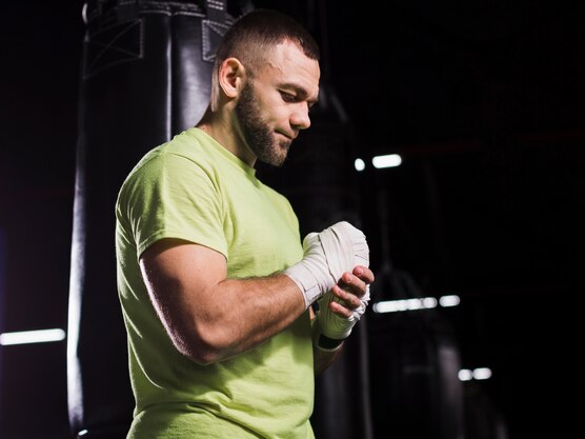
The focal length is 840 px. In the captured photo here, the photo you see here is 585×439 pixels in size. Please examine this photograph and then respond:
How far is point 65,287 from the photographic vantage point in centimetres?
923

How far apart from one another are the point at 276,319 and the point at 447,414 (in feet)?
14.4

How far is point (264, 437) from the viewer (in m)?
1.37

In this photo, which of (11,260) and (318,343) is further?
(11,260)

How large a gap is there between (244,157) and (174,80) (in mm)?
588

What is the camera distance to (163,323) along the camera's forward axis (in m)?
1.33

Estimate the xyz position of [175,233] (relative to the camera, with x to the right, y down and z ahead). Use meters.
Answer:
(-0.18, 0.02, 1.30)

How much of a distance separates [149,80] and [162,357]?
0.96 meters

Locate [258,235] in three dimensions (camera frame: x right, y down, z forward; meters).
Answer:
(-0.06, 0.03, 1.49)

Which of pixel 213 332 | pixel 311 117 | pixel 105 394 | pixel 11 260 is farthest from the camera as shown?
pixel 11 260

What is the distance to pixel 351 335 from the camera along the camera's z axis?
325 centimetres

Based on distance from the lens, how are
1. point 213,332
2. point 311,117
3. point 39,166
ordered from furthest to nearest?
point 39,166 → point 311,117 → point 213,332

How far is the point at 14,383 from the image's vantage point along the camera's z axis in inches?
416

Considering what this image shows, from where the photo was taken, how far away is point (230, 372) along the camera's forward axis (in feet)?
4.53

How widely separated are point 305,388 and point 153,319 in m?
0.30

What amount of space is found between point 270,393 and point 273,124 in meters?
0.50

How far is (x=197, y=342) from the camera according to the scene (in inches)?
50.5

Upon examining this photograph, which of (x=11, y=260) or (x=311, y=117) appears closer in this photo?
(x=311, y=117)

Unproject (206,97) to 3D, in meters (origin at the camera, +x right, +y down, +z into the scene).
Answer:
(-0.22, -0.31, 2.15)

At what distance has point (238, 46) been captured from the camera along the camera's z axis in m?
1.63

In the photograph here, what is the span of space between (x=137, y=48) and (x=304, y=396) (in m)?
1.12

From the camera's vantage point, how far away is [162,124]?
2.09 metres
